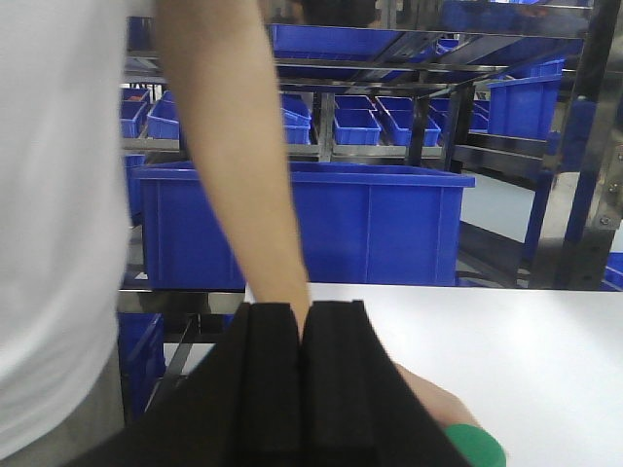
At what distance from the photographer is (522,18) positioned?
0.593 metres

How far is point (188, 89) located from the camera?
0.362 meters

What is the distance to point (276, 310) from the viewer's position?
110 mm

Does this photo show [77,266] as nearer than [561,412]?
Yes

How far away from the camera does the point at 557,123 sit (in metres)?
0.675

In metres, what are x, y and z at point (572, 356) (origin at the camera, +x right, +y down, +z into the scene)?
(0.277, 0.146, 0.490)

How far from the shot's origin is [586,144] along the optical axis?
0.656 metres

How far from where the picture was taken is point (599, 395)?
434 millimetres

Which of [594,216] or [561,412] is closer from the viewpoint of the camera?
[561,412]

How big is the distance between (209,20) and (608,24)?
52.0 cm

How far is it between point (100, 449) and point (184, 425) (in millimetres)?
12

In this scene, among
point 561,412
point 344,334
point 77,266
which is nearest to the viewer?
point 344,334

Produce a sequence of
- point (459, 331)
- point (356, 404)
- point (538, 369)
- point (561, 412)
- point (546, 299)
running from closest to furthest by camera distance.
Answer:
point (356, 404)
point (561, 412)
point (538, 369)
point (459, 331)
point (546, 299)

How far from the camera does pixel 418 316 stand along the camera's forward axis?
0.550 meters

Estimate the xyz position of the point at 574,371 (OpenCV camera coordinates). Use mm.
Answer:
(266, 153, 466)

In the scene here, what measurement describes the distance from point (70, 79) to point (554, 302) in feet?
1.906

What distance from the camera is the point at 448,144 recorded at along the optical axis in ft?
4.313

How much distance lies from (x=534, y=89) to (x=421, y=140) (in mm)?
308

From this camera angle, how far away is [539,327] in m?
0.541

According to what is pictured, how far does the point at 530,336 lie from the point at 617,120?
1.174 feet

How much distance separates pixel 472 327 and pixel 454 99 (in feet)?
2.901

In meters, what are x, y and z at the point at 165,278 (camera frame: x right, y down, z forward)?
(-0.187, 0.095, 0.687)

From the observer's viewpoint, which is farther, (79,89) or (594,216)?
(594,216)
